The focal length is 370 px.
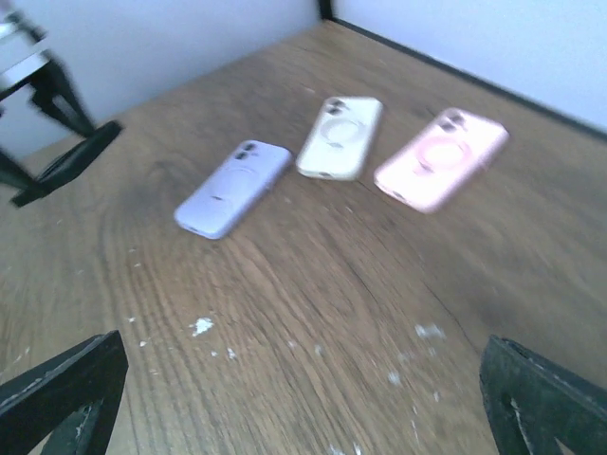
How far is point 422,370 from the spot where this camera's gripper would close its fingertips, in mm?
214

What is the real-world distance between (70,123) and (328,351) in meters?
0.312

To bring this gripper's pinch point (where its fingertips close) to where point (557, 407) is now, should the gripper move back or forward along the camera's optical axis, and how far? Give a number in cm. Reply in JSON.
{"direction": "back", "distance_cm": 2.9}

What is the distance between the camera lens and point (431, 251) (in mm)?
341

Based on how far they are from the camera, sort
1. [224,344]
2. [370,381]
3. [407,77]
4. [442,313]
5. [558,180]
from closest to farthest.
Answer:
[370,381], [442,313], [224,344], [558,180], [407,77]

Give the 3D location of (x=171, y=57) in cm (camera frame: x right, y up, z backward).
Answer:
(-25.1, 32.7, -70.5)

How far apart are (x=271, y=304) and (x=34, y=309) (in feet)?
0.879

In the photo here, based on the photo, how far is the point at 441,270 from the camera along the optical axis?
1.072 feet

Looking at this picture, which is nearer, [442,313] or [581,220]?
[442,313]

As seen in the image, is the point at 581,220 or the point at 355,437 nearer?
the point at 355,437

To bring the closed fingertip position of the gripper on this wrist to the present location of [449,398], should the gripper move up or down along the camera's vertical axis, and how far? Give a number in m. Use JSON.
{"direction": "down", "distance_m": 0.087}

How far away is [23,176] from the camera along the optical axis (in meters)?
0.313

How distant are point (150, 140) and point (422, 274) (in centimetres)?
46.0

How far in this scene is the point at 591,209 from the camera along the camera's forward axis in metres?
0.336

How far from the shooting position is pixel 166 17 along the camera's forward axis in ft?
2.169

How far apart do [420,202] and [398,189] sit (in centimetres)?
2.8

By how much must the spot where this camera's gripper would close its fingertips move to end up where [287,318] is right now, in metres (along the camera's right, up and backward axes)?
(-0.014, -0.046, -0.232)

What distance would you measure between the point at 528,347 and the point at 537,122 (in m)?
0.282

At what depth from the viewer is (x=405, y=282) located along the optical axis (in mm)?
326

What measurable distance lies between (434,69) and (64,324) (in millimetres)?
576

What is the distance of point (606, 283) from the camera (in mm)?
290

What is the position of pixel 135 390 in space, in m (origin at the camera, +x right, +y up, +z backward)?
(-0.142, -0.138, -0.312)

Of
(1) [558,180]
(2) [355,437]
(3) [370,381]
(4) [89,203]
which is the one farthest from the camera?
(4) [89,203]

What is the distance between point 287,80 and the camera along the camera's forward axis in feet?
2.010

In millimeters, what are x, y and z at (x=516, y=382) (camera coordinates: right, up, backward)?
(46, -33, -78)

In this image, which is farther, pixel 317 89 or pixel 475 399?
pixel 317 89

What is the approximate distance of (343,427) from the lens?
10.30 inches
